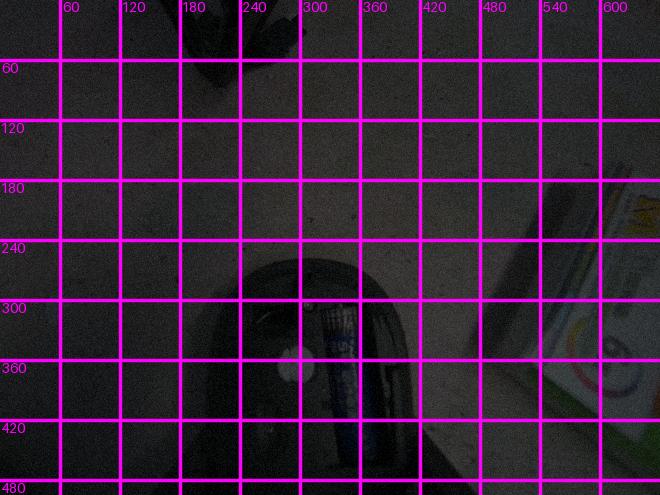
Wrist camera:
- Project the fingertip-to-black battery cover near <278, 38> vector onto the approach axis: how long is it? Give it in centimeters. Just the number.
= 12.8
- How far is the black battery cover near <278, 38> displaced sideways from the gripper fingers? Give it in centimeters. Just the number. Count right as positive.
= -1.8
